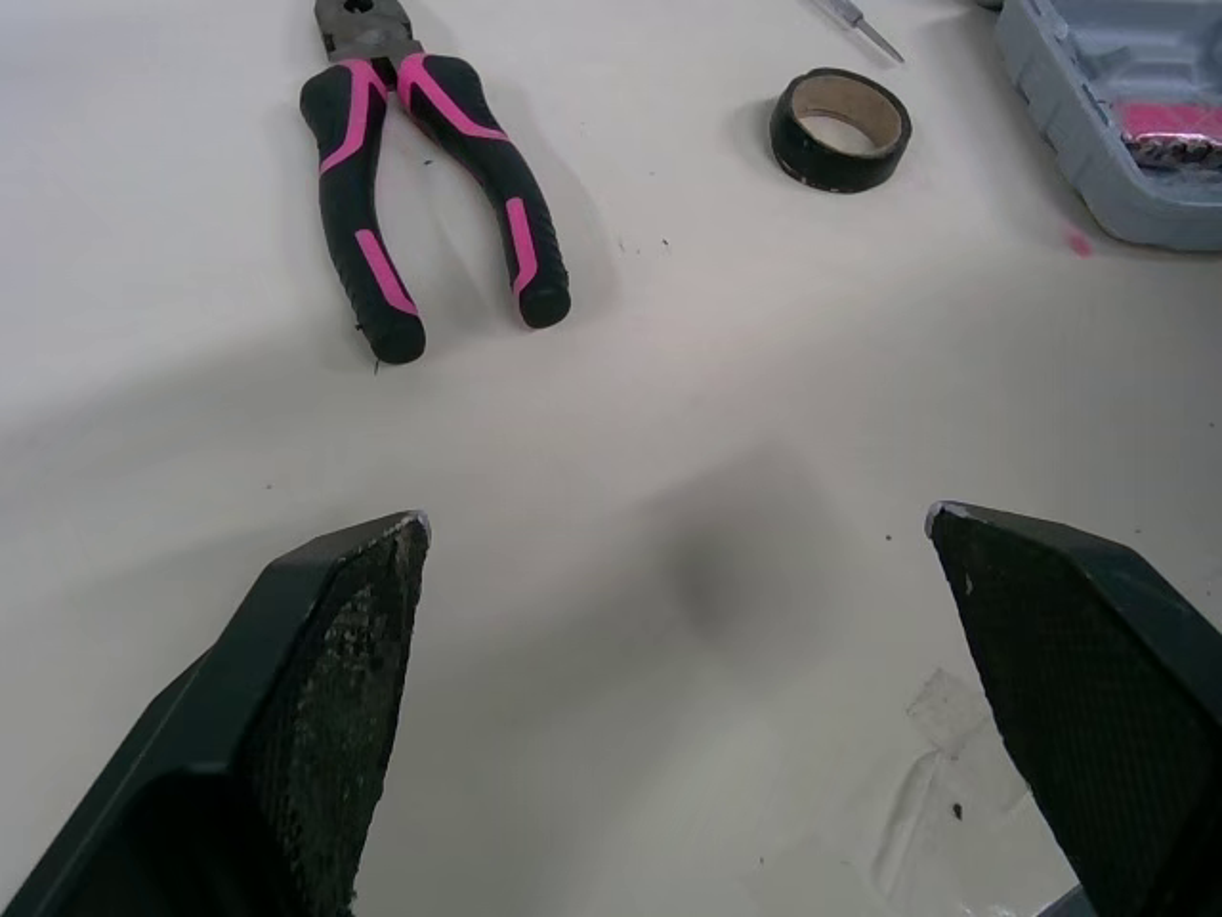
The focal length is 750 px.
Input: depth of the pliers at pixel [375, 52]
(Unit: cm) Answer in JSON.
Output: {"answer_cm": 19}
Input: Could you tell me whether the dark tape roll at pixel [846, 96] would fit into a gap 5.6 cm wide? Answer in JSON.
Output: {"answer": true}
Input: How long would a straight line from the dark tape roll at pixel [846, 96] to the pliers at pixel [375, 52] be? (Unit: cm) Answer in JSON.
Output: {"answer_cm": 13}
